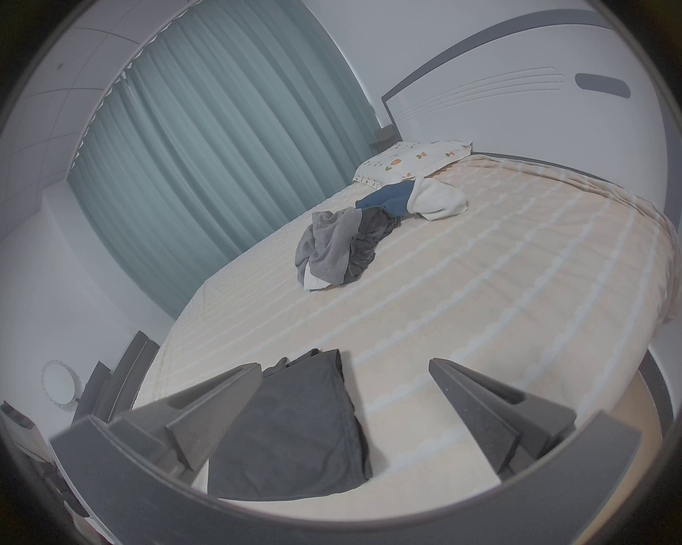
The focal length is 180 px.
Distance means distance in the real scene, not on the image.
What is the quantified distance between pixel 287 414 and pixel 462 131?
3.470ft

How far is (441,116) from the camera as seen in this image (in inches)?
24.40

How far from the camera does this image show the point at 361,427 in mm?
190

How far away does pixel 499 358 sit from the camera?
166mm

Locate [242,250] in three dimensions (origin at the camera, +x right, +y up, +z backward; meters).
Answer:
(-0.953, 0.221, -1.666)

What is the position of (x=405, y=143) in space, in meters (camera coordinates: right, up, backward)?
(0.410, 0.819, -0.980)

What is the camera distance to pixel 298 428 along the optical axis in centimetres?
19.8

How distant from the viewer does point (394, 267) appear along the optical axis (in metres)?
0.387

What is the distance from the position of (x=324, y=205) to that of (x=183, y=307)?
7.454ft

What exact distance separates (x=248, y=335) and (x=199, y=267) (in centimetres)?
175.4

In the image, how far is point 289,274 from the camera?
2.036ft

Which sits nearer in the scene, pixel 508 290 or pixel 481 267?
pixel 508 290

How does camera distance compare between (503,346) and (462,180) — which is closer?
(503,346)

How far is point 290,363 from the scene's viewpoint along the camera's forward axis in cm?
31.5

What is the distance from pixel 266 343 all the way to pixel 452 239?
0.483 metres

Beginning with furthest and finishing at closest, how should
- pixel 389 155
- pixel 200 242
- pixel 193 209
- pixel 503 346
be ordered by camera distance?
pixel 200 242
pixel 193 209
pixel 389 155
pixel 503 346

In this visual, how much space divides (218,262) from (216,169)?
35.75 inches

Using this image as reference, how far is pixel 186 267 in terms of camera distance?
165.1cm

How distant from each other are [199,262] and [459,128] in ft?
7.623

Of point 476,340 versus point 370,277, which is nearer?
point 476,340

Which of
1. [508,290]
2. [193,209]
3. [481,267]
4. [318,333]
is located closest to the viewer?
[508,290]

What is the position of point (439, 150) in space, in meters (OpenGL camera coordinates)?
(0.418, 0.517, -0.631)

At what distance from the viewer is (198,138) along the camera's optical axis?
1.075 meters
